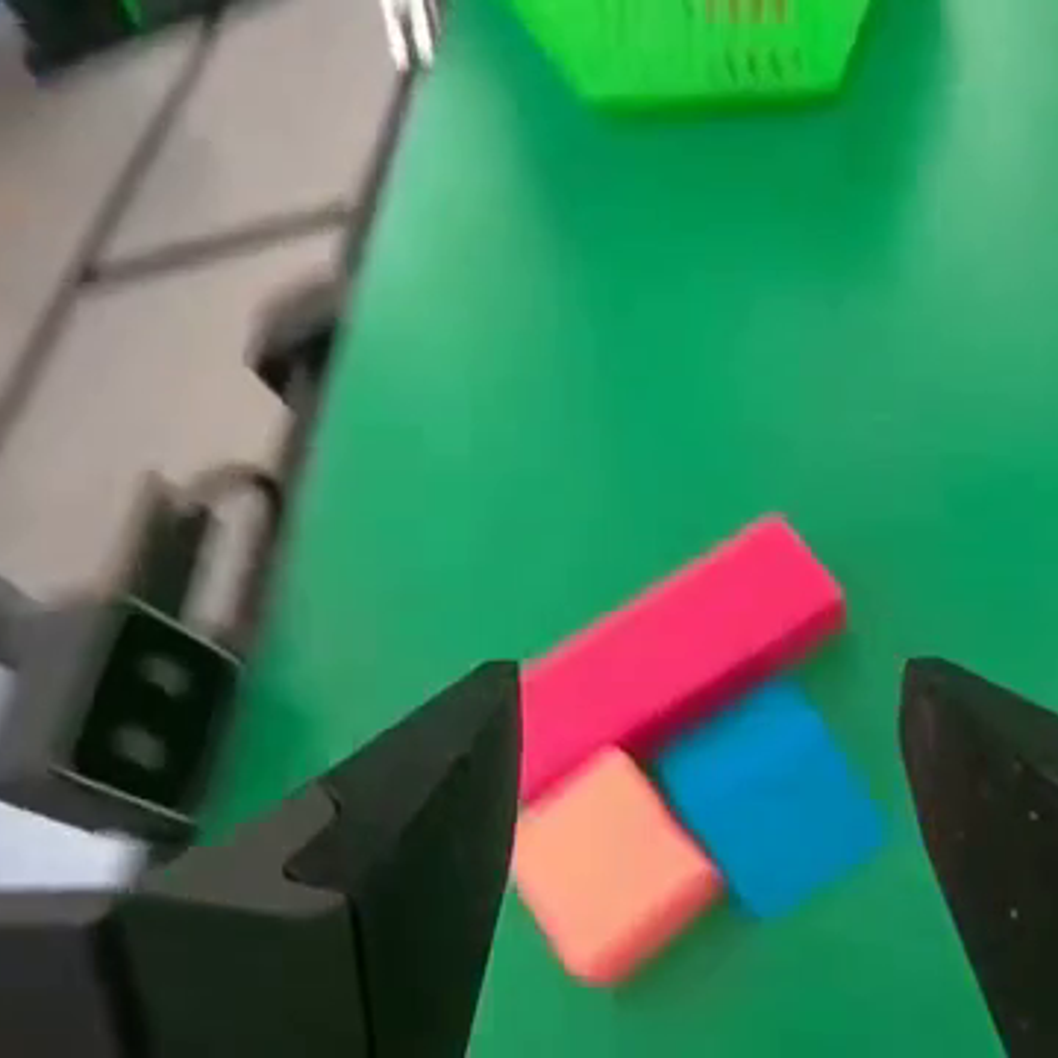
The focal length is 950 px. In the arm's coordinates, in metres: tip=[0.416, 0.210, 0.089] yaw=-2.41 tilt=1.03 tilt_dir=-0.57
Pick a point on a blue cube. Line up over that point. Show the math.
Blue cube: pixel (768, 794)
Going straight down, the gripper lands at: (859, 884)
Error right in the image ≈ -0.011 m
Error up in the image ≈ 0.012 m
Image right, in the arm's axes = (cos(yaw), sin(yaw)) = (cos(-2.41), sin(-2.41)) = (-0.744, -0.668)
Image up, in the arm's axes = (-sin(yaw), cos(yaw)) = (0.668, -0.744)
Move = error right × image right + error up × image up = -0.011 × (-0.744, -0.668) + 0.012 × (0.668, -0.744) = (0.016, -0.002) m
New position = tip + move = (0.416, 0.210) + (0.016, -0.002) = (0.432, 0.208) m
Distance to move = √(0.016² + (-0.002)²) = 0.016 m
Lined up before the move (within 0.02 m)? 0.016 < 0.02, so yes
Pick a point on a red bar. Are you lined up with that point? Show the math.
Red bar: pixel (674, 653)
Going straight down, the gripper lands at: (859, 884)
Error right in the image ≈ -0.027 m
Error up in the image ≈ 0.042 m
Image right, in the arm's axes = (cos(yaw), sin(yaw)) = (cos(-2.41), sin(-2.41)) = (-0.744, -0.668)
Image up, in the arm's axes = (-sin(yaw), cos(yaw)) = (0.668, -0.744)
Move = error right × image right + error up × image up = -0.027 × (-0.744, -0.668) + 0.042 × (0.668, -0.744) = (0.048, -0.013) m
New position = tip + move = (0.416, 0.210) + (0.048, -0.013) = (0.464, 0.197) m
Distance to move = √(0.048² + (-0.013)²) = 0.050 m
Lined up (within 0.02 m)? 0.050 ≥ 0.02, so no
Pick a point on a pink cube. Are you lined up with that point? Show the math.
Pink cube: pixel (612, 862)
Going straight down, the gripper lands at: (859, 884)
Error right in the image ≈ -0.040 m
Error up in the image ≈ 0.002 m
Image right, in the arm's axes = (cos(yaw), sin(yaw)) = (cos(-2.41), sin(-2.41)) = (-0.744, -0.668)
Image up, in the arm's axes = (-sin(yaw), cos(yaw)) = (0.668, -0.744)
Move = error right × image right + error up × image up = -0.040 × (-0.744, -0.668) + 0.002 × (0.668, -0.744) = (0.031, 0.025) m
New position = tip + move = (0.416, 0.210) + (0.031, 0.025) = (0.447, 0.235) m
Distance to move = √(0.031² + 0.025²) = 0.040 m
Lined up (within 0.02 m)? 0.040 ≥ 0.02, so no
